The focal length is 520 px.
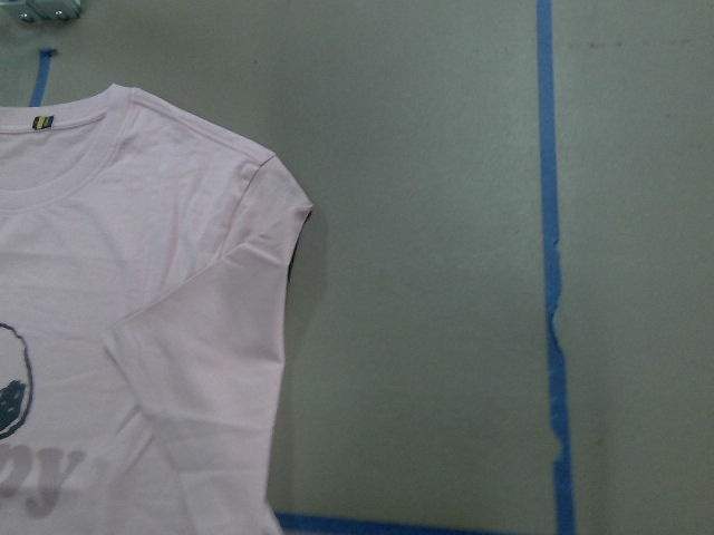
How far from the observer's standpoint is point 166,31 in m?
0.427

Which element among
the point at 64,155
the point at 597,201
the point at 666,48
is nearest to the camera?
the point at 597,201

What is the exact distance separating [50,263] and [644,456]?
414 mm

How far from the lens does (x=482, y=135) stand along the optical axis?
14.05 inches

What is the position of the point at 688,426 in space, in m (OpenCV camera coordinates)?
(0.185, 0.090, 0.288)

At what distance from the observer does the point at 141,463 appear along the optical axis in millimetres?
330

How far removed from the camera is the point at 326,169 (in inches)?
14.50

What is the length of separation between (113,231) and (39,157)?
99 mm

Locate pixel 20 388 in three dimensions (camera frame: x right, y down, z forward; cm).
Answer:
(-23.5, 8.5, 35.8)

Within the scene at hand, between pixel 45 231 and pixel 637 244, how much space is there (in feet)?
1.369

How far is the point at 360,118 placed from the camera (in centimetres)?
37.6

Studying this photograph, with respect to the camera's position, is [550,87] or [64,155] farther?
[64,155]

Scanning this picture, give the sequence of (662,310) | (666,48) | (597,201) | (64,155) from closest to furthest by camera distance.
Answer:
(662,310)
(597,201)
(666,48)
(64,155)

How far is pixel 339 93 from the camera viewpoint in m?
0.384

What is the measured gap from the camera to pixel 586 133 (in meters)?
0.346

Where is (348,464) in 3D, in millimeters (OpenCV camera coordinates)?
(-6, 120, 311)

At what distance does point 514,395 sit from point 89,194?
0.337 meters

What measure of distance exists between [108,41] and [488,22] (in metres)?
0.310

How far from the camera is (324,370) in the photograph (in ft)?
1.079

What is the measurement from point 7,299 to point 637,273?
1.428 ft

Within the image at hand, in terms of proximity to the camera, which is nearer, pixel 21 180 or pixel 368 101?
pixel 368 101

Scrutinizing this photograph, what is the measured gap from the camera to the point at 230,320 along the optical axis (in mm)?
347
